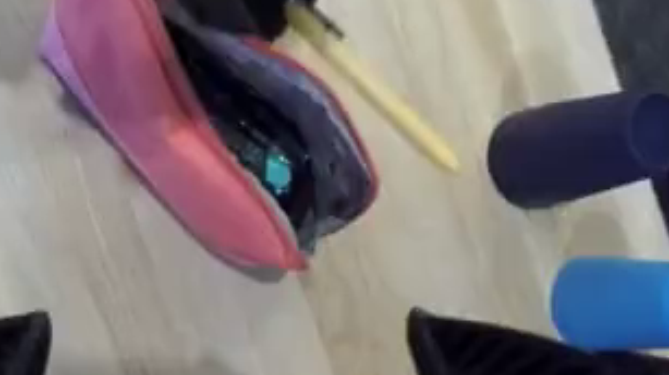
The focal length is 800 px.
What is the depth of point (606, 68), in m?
0.633
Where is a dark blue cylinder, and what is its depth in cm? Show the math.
Position in the image: (574, 147)
Opposite edges: (576, 101), (599, 190)
Size in the image = √((599 - 576)² + (190 - 101)²) = 92 px
True size ≈ 6.1 cm
Depth = focal length × true size / size in the image = 800 × 6.1 / 92 = 53.0 cm
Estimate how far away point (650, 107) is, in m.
0.491
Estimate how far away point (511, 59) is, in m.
0.606
